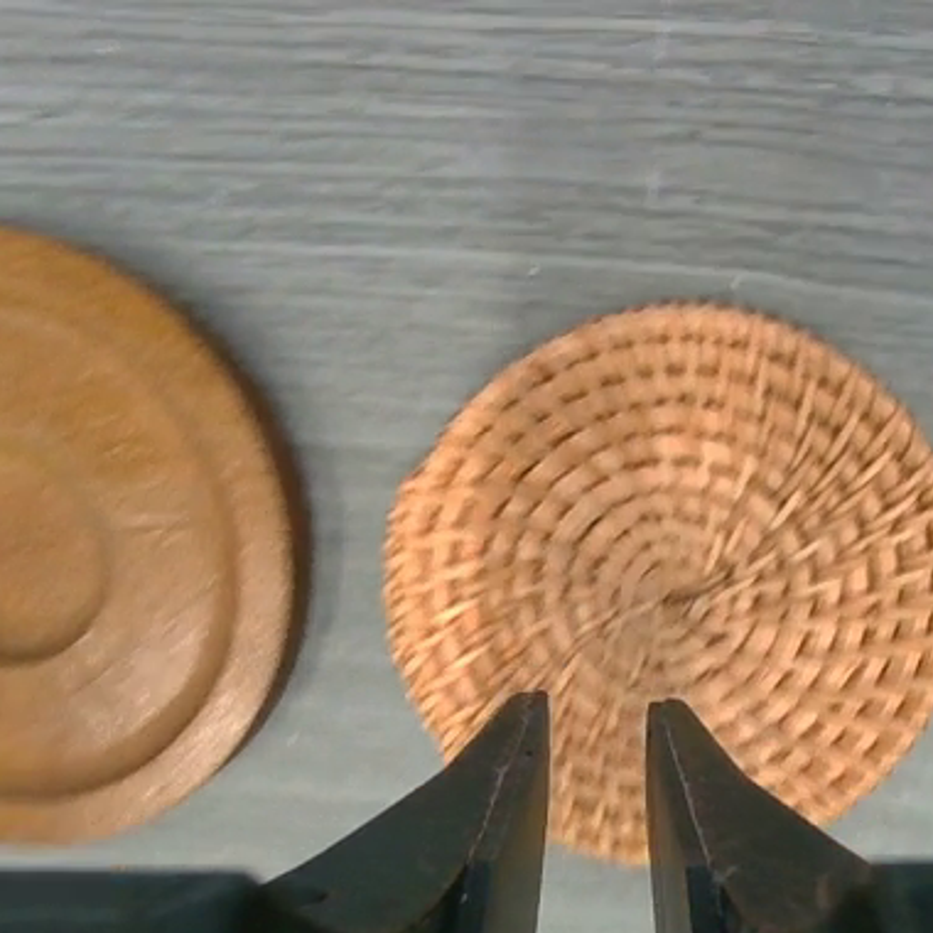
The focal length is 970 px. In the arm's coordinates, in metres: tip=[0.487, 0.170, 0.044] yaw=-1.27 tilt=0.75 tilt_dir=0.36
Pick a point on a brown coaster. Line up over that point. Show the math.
Brown coaster: at (45, 529)
Going straight down, the gripper lands at: (602, 689)
Gap right in the image ~ -0.096 m
Gap up in the image ~ 0.029 m
Image right, in the arm's axes = (cos(yaw), sin(yaw)) = (cos(-1.27), sin(-1.27)) = (0.296, -0.955)
Image up, in the arm's axes = (-sin(yaw), cos(yaw)) = (0.955, 0.296)
Move = gap right * image right + gap up * image up = -0.096 * (0.296, -0.955) + 0.029 * (0.955, 0.296) = (-0.001, 0.100) m
Target = tip + move = (0.487, 0.170) + (-0.001, 0.100) = (0.486, 0.270) m
Distance to move = sqrt((-0.001)**2 + 0.100**2) = 0.100 m
Lined up before the move (within 0.02 m)? 0.100 >= 0.02, so no
